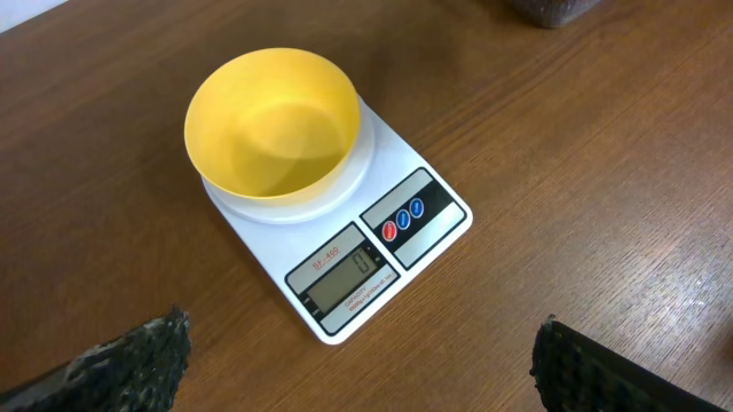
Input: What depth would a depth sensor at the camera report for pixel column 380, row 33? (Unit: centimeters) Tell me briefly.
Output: Maybe 39.0 cm.
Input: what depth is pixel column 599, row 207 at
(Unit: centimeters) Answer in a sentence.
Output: I'd say 31.4 cm.
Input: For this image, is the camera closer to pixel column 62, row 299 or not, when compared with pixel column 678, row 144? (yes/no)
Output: yes
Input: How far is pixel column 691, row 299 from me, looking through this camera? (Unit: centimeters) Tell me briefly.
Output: Close to 28.6 cm.
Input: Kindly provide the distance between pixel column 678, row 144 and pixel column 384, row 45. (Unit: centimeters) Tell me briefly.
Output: Around 29.3 cm, point to point.
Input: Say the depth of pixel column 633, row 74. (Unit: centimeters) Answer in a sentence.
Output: It's 36.6 cm away.
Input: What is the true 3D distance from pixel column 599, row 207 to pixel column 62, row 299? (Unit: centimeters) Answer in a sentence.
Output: I'd say 44.5 cm.
